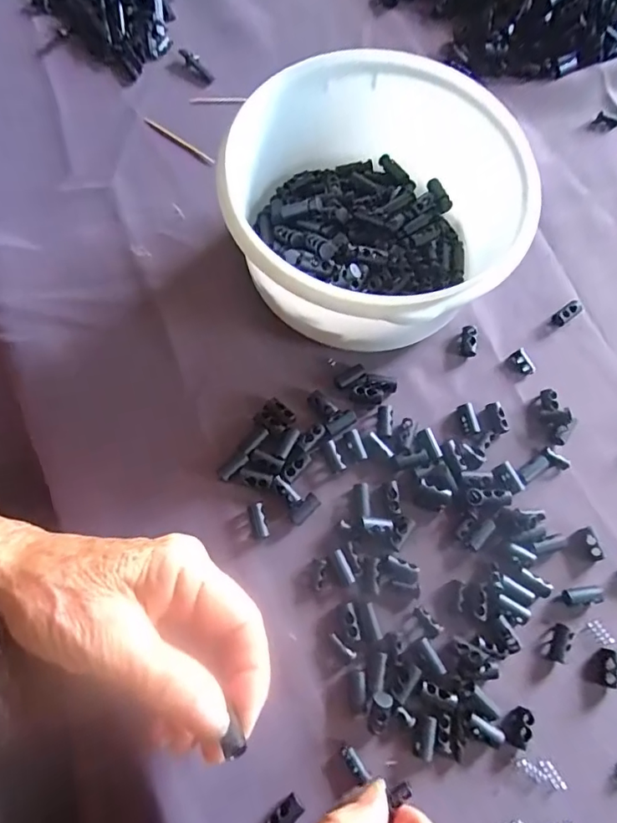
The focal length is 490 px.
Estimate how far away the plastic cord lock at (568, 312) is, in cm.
31.1
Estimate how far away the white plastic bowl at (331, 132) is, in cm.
28.2
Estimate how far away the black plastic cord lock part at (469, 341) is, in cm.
30.1
